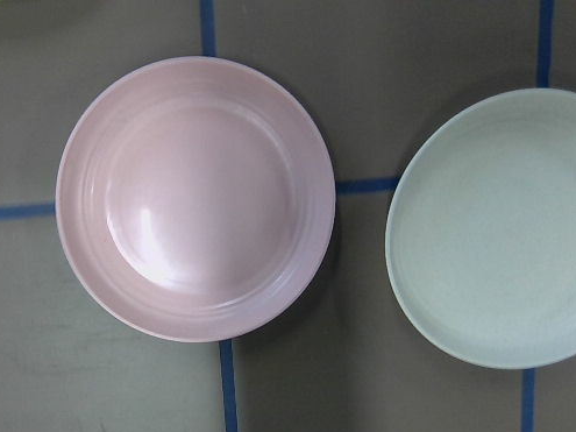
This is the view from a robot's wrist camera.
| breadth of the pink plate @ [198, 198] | 202 mm |
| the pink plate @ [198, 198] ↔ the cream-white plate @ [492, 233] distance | 221 mm |
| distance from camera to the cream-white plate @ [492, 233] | 400 mm |
